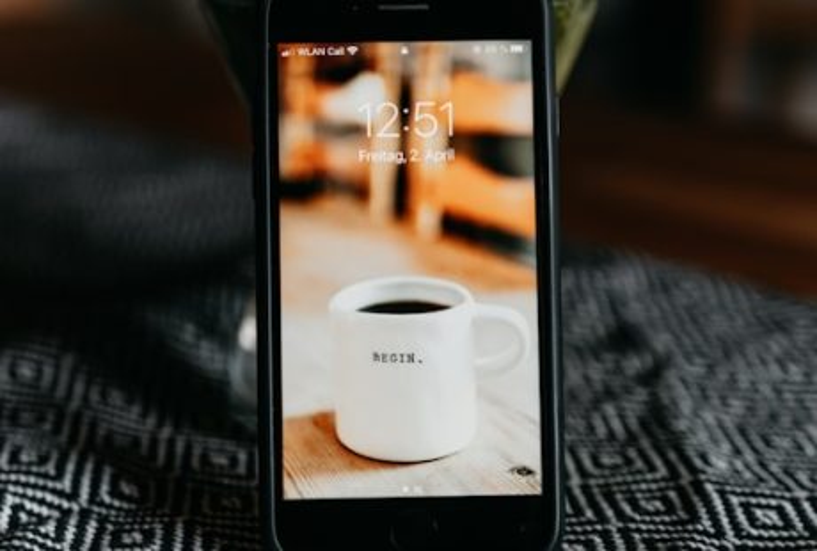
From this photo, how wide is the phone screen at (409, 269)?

0.06 m

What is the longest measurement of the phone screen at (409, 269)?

0.10 m

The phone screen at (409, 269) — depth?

0.42 m

